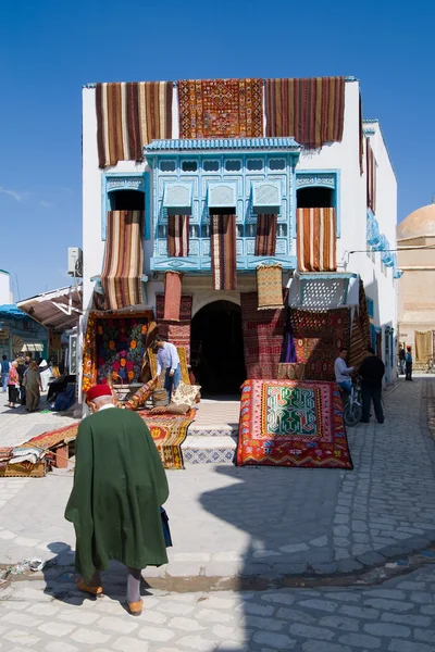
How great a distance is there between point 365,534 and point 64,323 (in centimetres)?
1388

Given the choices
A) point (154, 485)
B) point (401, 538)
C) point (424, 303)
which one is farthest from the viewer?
point (424, 303)

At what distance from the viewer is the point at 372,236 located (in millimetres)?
16531

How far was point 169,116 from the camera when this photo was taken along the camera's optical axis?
14.2 m

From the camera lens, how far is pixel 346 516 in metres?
6.28

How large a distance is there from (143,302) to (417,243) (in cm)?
2583

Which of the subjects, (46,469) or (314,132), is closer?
(46,469)

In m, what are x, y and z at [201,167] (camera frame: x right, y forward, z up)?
(-0.34, 13.63, 3.37)

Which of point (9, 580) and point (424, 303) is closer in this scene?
point (9, 580)

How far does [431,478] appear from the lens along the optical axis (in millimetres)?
7902

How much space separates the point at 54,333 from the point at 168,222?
1166 centimetres

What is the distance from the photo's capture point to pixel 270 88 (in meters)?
14.0

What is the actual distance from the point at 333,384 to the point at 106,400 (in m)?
6.05

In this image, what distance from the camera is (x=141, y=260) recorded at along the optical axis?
46.1 ft

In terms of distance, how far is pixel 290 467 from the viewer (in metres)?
8.45

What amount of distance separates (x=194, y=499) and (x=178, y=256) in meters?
7.42

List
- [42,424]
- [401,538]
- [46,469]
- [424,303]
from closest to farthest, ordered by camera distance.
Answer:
1. [401,538]
2. [46,469]
3. [42,424]
4. [424,303]

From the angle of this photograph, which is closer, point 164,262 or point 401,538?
point 401,538

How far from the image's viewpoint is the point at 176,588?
471cm

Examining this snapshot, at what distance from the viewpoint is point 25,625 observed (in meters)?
4.07

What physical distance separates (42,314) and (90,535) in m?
13.4

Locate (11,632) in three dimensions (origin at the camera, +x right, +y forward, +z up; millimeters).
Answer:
(-1273, 3949, -1898)

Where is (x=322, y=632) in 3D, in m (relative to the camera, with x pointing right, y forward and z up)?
(0.63, 3.87, -1.86)
